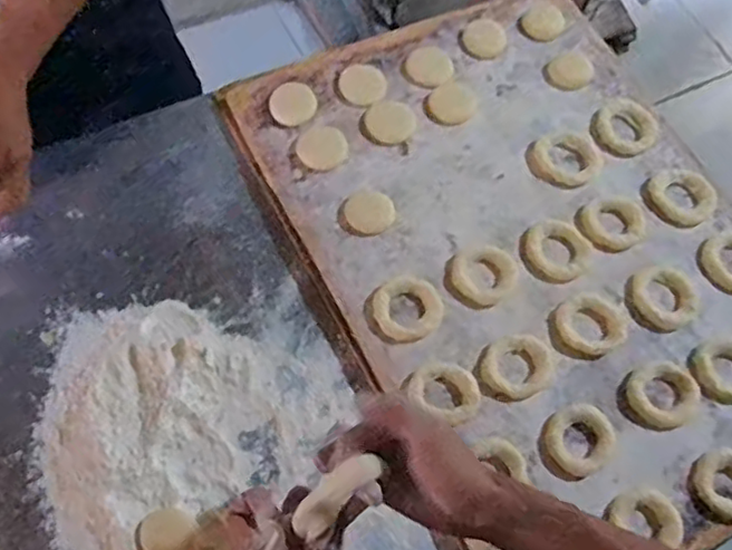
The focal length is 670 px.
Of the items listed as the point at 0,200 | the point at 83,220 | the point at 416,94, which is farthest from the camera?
the point at 416,94

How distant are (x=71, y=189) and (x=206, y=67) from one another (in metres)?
1.41

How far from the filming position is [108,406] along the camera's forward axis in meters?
0.54

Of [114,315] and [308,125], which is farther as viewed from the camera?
[308,125]

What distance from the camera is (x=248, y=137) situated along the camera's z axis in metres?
0.68

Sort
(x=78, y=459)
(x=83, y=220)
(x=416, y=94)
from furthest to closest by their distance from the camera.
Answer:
(x=416, y=94) → (x=83, y=220) → (x=78, y=459)

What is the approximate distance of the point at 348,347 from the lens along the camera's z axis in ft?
2.00

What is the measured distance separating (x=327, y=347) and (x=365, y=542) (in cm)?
17.7

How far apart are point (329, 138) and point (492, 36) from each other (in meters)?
0.23

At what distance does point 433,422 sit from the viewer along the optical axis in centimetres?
39.7

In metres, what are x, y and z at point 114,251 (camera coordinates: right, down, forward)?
(-0.239, -0.021, 0.636)

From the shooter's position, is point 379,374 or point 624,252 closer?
point 379,374

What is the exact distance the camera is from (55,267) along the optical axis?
620 mm

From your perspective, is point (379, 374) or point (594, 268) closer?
point (379, 374)

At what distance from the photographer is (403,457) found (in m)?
0.40

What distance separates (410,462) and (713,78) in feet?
6.72

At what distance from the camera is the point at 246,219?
664 mm

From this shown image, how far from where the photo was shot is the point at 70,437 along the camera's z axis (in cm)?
53.1

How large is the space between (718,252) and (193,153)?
525mm

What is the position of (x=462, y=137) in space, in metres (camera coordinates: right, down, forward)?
(0.097, -0.136, 0.706)

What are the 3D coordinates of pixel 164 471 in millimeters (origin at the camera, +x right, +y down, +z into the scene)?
(-167, 162, 533)

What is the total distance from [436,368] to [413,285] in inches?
3.15

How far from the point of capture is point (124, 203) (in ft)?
2.16
